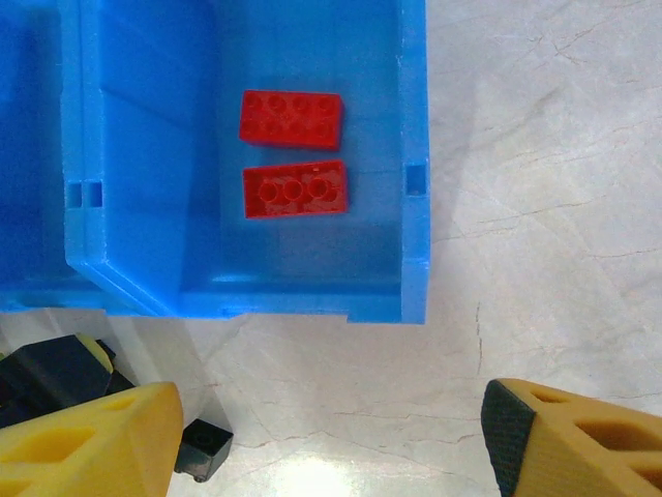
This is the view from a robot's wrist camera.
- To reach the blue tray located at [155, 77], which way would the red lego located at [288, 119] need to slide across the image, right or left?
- Left
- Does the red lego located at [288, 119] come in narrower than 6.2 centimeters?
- Yes
